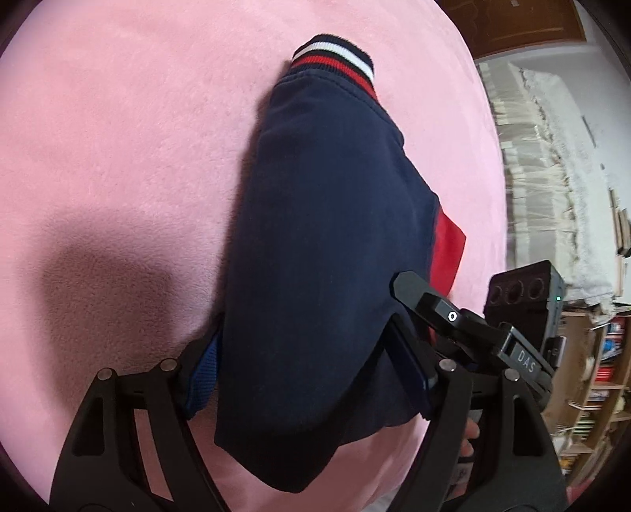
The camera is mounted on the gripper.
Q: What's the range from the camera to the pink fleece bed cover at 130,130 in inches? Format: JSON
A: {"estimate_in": 3.4}
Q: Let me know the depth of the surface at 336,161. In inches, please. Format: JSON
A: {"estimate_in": 4.3}
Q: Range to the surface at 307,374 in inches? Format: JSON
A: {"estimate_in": 3.7}
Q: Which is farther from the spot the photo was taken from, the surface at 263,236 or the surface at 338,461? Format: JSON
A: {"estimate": "surface at 338,461"}
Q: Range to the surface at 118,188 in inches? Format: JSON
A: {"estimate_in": 3.4}
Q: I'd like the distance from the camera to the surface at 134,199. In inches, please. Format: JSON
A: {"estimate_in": 3.7}
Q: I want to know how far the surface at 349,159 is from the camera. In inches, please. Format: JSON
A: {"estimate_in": 4.4}
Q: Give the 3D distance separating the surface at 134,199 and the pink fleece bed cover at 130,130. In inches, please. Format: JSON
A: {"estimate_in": 1.5}
